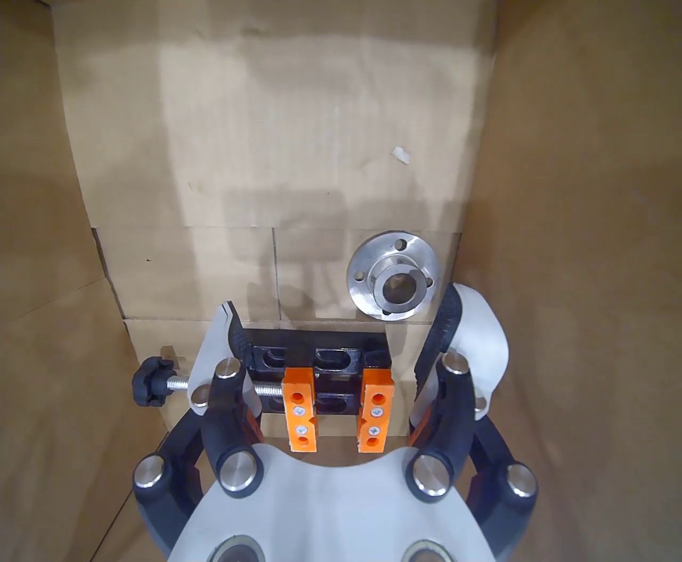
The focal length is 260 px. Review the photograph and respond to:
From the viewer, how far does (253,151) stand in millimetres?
134

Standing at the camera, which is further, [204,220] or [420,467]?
[204,220]

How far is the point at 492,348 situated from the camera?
0.086 meters

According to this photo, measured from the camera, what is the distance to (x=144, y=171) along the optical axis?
0.135m

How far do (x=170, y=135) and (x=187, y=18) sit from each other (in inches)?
2.12

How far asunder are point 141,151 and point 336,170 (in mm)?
103

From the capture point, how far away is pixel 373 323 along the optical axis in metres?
0.178

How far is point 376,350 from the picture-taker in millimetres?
166

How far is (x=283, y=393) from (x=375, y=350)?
0.061 meters

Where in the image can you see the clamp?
(318,366)

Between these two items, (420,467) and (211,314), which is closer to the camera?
(420,467)

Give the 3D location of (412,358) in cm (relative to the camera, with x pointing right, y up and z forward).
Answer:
(5.6, -5.7, 19.1)

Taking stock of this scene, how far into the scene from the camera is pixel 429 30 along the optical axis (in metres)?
0.114

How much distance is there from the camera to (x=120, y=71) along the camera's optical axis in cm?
11.6

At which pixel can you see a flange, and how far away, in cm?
(394, 283), 15.4 cm

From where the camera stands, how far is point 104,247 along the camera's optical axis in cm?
15.2

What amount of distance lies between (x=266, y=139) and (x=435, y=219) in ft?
0.338

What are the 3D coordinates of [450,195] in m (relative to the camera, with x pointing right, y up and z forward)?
(0.065, 0.049, 0.144)

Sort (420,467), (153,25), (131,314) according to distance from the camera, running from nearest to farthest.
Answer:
(420,467), (153,25), (131,314)
